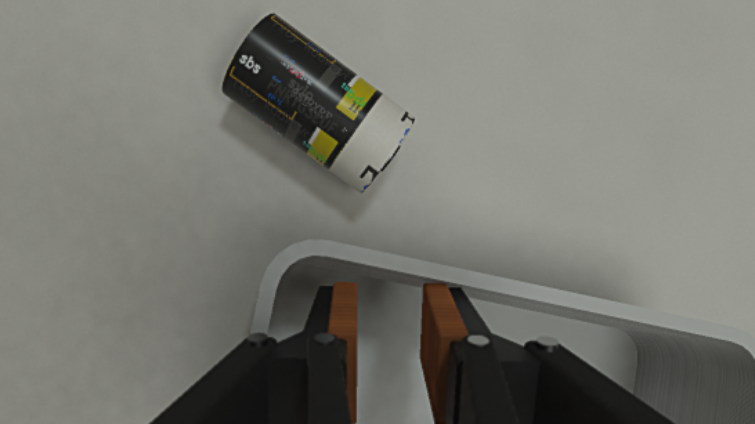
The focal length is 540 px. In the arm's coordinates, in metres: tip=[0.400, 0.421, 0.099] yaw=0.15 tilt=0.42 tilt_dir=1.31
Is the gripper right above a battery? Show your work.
Battery: at (315, 102)
Going straight down, the gripper lands at: (363, 314)
Error right in the image ~ -0.022 m
Error up in the image ~ 0.070 m
Image right, in the arm's axes = (cos(yaw), sin(yaw)) = (cos(0.15), sin(0.15)) = (0.989, 0.149)
Image up, in the arm's axes = (-sin(yaw), cos(yaw)) = (-0.149, 0.989)
Move = error right * image right + error up * image up = -0.022 * (0.989, 0.149) + 0.070 * (-0.149, 0.989) = (-0.032, 0.066) m
Goal = tip + move = (0.400, 0.421) + (-0.032, 0.066) = (0.368, 0.487) m
Length of the move = sqrt((-0.032)**2 + 0.066**2) = 0.073 m
Lined up (within 0.02 m)? 0.073 >= 0.02, so no
